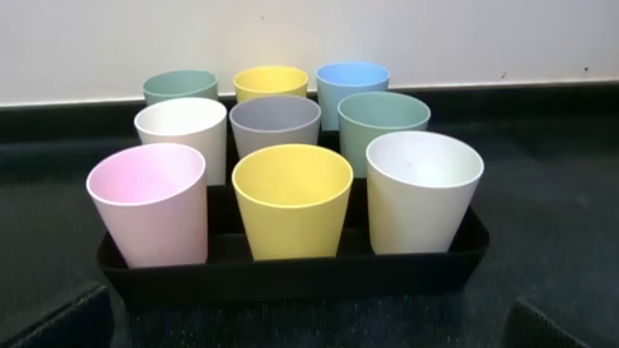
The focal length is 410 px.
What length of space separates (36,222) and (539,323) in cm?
40.9

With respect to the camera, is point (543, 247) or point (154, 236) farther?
point (543, 247)

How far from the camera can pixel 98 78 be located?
456 mm

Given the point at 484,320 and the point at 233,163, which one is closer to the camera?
the point at 484,320

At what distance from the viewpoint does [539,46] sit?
489 mm

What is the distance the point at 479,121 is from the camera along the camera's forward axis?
51.8 cm

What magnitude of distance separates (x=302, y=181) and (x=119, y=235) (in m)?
0.126

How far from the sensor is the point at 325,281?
0.909 feet

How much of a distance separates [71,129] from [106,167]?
25.5cm

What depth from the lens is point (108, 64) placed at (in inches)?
17.60

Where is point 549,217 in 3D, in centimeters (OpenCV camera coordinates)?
(20.8, 3.8, 36.7)

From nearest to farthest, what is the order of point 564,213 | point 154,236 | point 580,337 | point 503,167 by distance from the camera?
point 580,337, point 154,236, point 564,213, point 503,167

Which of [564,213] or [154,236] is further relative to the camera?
[564,213]

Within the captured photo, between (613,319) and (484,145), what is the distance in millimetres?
239

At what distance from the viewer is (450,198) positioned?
26.0 cm

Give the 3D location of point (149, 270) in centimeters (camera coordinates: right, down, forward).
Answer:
(-10.2, 6.2, 25.6)

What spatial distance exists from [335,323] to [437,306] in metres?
0.072

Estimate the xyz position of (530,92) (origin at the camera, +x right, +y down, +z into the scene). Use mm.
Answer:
(264, -97, 511)

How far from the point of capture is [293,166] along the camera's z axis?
0.956 feet

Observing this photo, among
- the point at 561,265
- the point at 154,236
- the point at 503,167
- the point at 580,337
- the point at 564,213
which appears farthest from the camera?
the point at 503,167

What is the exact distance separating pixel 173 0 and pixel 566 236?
42.3cm

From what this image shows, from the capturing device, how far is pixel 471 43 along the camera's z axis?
477 mm

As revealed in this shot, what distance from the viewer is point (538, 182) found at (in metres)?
0.414
